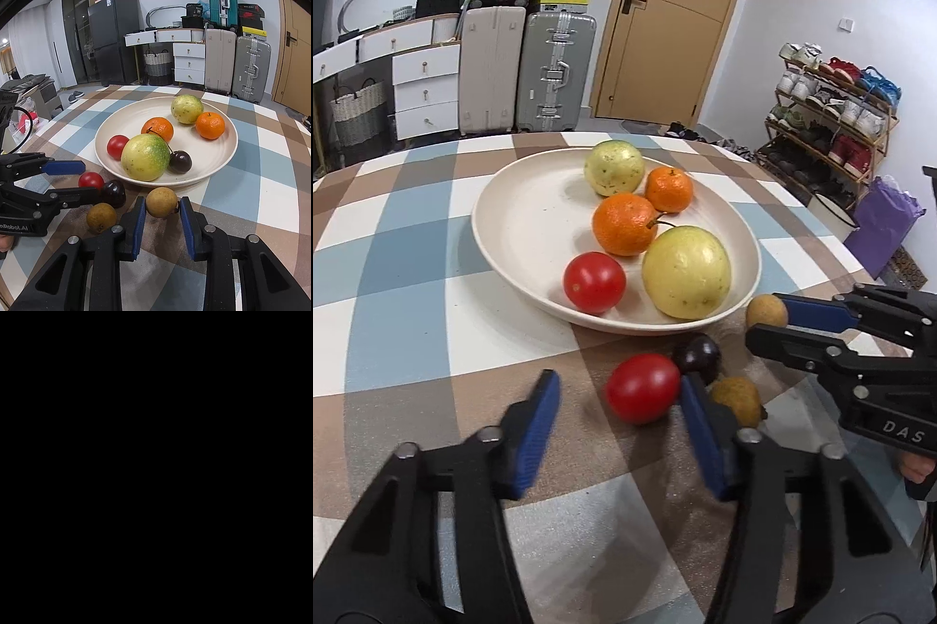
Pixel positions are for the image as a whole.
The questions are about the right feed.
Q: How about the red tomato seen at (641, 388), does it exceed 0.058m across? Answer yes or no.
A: No.
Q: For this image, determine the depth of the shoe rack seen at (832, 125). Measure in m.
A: 1.022
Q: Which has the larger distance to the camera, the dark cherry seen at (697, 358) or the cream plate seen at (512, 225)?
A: cream plate
